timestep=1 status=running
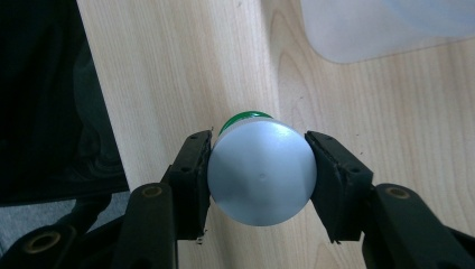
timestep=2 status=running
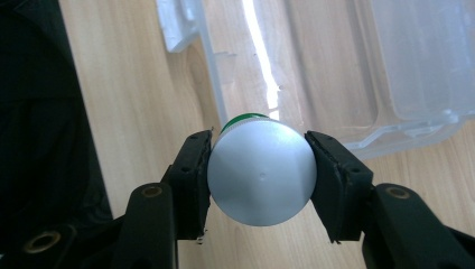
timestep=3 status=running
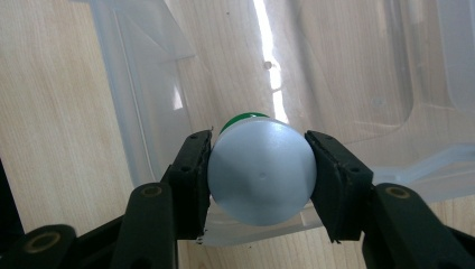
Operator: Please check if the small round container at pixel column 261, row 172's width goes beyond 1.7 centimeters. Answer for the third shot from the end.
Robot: yes
